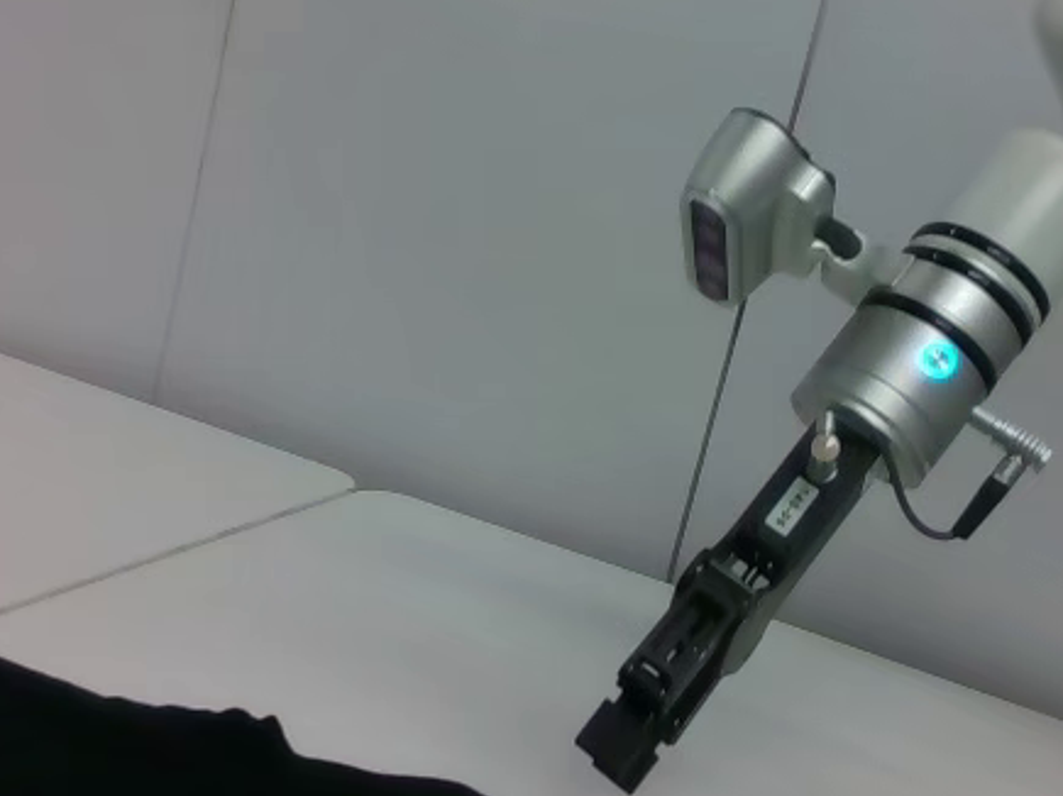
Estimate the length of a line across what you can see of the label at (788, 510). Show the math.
True size ≈ 2.1 cm
Edge pixels: (774, 531), (808, 484)
Size in the image = √((808 - 774)² + (531 - 484)²) = 58 px
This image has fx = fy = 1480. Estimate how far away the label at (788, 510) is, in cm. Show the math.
Distance = focal length · true size / size in the image = 1480 · 2.1 / 58 = 53.6 cm
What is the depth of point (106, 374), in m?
0.945
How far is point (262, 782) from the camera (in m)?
0.502
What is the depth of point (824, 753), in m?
0.657
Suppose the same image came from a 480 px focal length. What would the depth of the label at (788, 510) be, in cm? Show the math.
Distance = focal length · true size / size in the image = 480 · 2.1 / 58 = 17.4 cm
